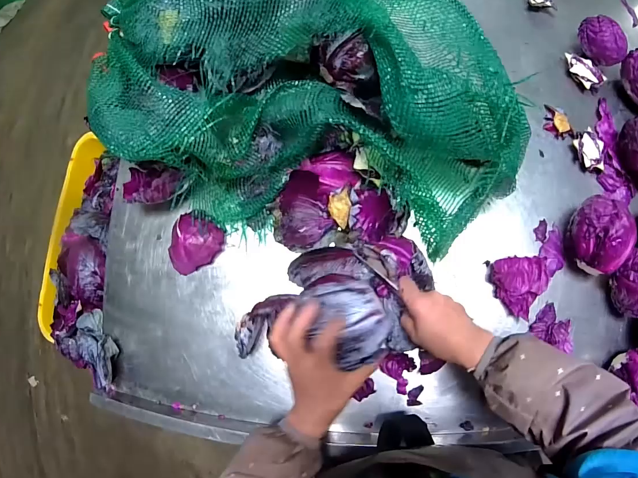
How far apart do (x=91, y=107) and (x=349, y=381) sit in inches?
18.28

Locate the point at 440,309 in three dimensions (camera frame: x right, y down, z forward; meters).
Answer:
(0.134, 0.077, 0.368)

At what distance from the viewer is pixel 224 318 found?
1.534ft

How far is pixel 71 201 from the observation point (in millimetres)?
797

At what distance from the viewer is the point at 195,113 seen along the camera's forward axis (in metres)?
0.36

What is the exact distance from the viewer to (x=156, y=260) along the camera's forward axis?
486 millimetres

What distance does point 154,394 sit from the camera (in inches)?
18.04

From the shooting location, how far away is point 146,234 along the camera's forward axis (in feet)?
1.63

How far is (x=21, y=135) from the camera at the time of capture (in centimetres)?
145.3

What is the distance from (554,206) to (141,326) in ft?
2.12

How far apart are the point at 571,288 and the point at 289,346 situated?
39.9 cm

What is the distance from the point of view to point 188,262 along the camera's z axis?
45.5 centimetres

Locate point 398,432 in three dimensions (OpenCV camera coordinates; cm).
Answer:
(9.6, 22.9, 36.7)

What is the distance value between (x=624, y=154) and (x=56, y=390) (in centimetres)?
222.5

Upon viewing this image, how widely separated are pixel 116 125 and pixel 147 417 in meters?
0.40

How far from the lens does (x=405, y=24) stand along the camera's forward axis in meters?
0.32

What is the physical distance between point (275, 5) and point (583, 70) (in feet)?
1.70

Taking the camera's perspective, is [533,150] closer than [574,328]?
No

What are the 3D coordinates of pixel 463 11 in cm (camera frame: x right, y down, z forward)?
(16.0, -25.0, 30.5)
